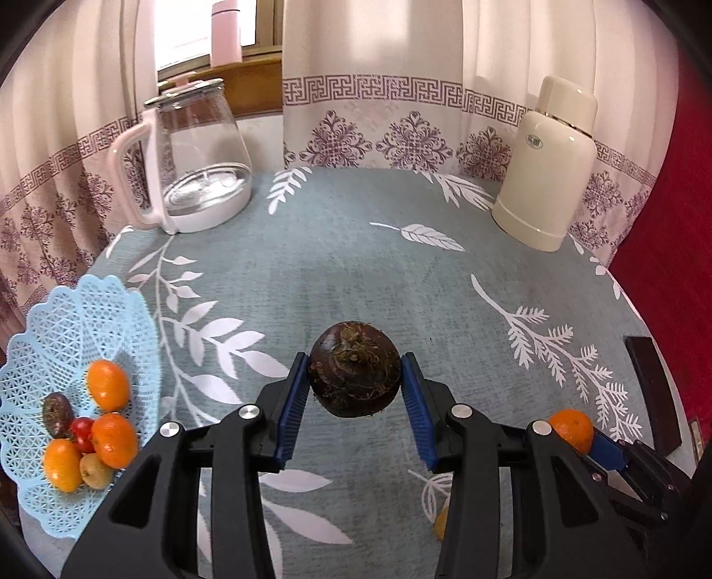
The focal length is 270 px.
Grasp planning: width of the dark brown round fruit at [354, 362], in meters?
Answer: approx. 0.04 m
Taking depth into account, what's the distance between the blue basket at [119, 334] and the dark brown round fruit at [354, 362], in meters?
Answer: approx. 0.21 m
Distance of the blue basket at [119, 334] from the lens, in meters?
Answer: approx. 0.17 m
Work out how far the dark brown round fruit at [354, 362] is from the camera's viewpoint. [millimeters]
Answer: approx. 108 mm
